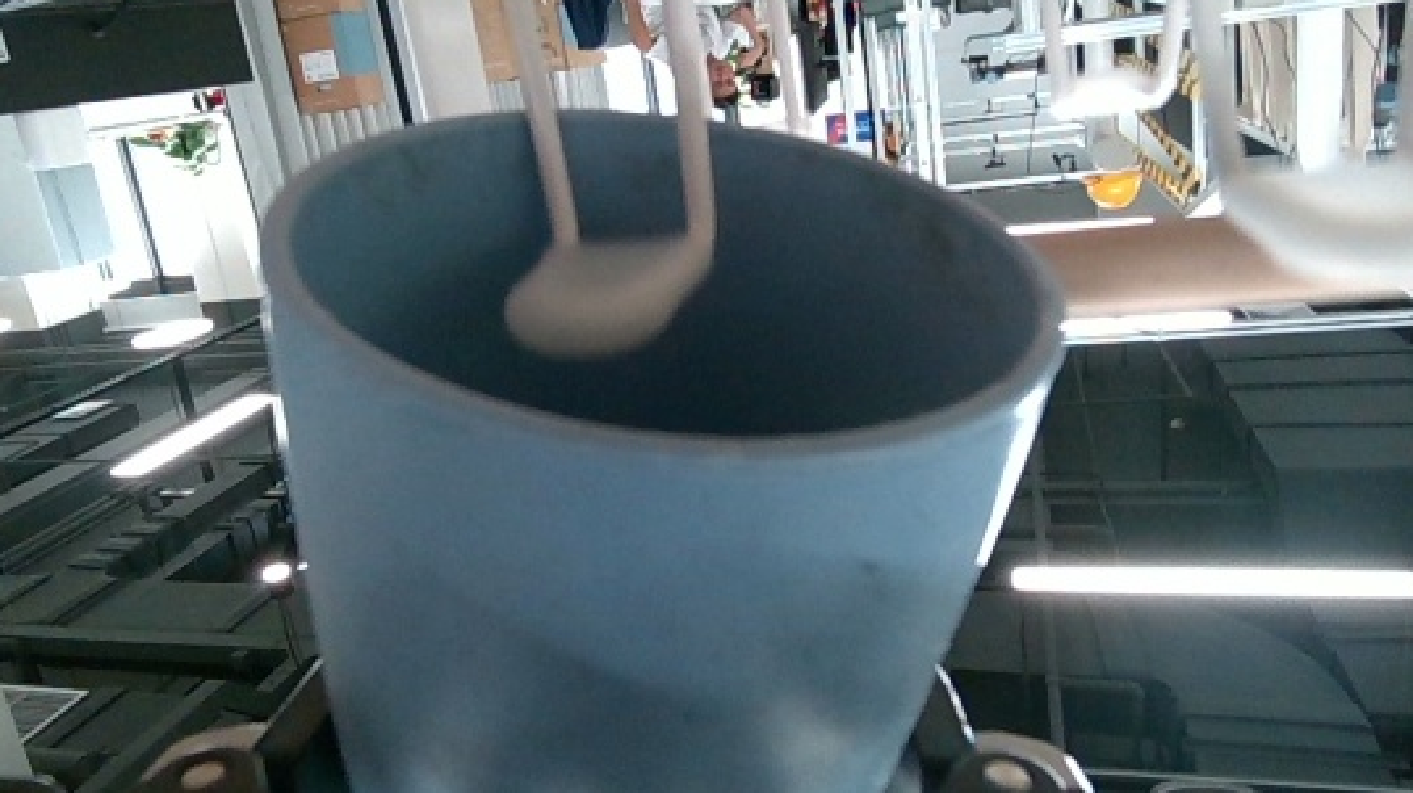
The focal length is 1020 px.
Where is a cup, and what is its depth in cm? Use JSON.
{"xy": [639, 602], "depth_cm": 7.5}
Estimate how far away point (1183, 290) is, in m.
0.142
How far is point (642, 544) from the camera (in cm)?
7.2
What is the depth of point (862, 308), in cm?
12.3
